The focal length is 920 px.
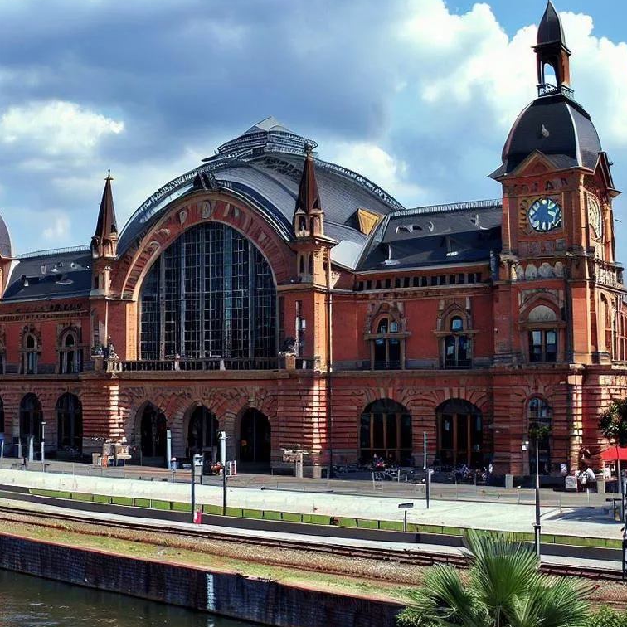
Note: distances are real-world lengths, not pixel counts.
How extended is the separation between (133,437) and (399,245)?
2719 centimetres

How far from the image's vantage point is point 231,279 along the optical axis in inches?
2872

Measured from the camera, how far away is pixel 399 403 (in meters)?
65.0

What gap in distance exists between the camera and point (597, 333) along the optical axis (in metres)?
58.5

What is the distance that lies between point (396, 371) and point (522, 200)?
14.5 m

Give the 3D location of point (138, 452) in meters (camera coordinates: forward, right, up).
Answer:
(76.06, -14.47, -11.46)

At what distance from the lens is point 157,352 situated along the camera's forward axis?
251ft

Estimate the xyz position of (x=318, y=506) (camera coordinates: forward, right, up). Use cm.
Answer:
(5121, 30, -1071)

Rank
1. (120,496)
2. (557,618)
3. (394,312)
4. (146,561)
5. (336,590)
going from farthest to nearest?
(394,312) → (120,496) → (146,561) → (336,590) → (557,618)

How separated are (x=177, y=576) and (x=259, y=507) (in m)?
15.7

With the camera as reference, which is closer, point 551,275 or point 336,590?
point 336,590

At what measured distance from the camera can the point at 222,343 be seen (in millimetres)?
73408

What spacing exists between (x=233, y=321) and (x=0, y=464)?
2260 cm

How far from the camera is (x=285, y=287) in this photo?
67.5 meters

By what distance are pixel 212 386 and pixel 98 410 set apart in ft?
38.3

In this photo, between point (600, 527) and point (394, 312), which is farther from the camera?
point (394, 312)

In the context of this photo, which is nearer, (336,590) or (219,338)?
(336,590)

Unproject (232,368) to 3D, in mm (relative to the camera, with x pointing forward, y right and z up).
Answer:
(70580, -6183, -4216)

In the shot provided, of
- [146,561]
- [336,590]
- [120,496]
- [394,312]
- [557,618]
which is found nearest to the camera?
[557,618]

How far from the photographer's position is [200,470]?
6645 centimetres

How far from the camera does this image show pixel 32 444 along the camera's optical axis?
7886 cm

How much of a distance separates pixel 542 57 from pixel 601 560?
40363 millimetres

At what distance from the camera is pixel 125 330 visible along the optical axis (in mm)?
76844
